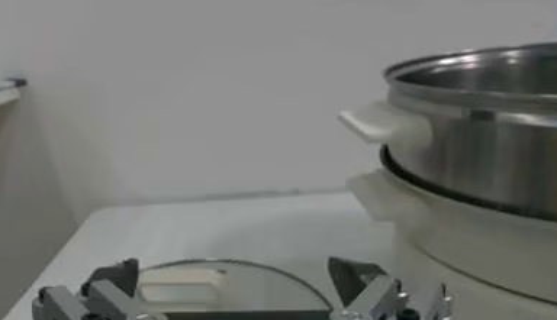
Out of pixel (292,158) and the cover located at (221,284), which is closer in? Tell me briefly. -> That's the cover located at (221,284).
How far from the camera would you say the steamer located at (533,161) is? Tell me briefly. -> About 0.289m from the camera.
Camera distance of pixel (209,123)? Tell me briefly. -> Depth: 0.718m.
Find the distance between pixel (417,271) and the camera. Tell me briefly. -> About 0.389m from the camera.
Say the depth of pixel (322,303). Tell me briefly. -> It's roughly 0.473m from the lens.
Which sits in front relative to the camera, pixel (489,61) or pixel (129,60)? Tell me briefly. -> Pixel (489,61), it seems.
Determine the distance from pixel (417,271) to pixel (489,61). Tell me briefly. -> About 0.239m apart.
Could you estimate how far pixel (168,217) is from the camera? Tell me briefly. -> Pixel (168,217) sits about 0.683m away.
